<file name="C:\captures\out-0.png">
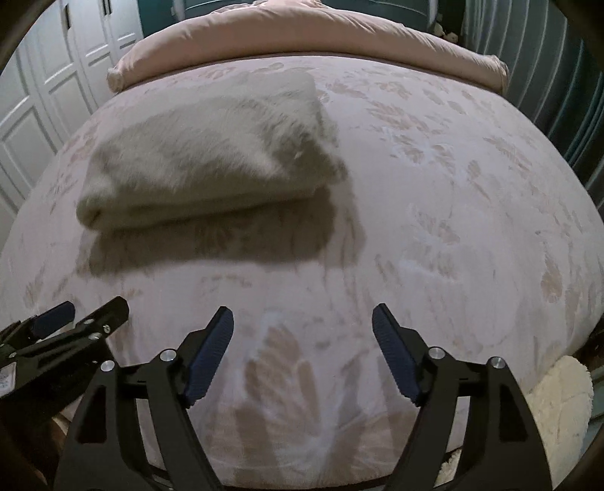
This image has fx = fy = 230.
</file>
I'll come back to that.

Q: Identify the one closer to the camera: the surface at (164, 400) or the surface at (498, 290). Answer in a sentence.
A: Of the surface at (164, 400) and the surface at (498, 290), the camera is closer to the surface at (164, 400).
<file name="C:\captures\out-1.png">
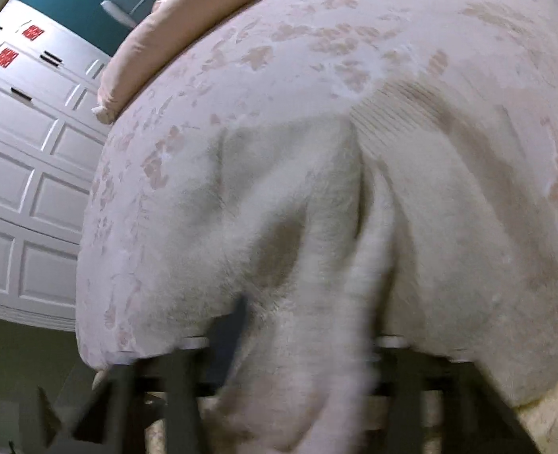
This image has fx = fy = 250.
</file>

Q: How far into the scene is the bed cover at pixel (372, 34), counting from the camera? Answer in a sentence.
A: The bed cover at pixel (372, 34) appears at a camera distance of 21.9cm.
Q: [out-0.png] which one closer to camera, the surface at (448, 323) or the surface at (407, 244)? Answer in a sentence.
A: Depth-wise, of the surface at (448, 323) and the surface at (407, 244), the nearer is the surface at (448, 323).
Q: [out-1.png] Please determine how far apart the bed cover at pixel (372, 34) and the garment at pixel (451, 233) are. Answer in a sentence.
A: The distance separating the bed cover at pixel (372, 34) and the garment at pixel (451, 233) is roughly 26.3cm.
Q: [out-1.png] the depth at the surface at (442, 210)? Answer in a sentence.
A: Looking through the camera, the surface at (442, 210) is about 13.3cm away.
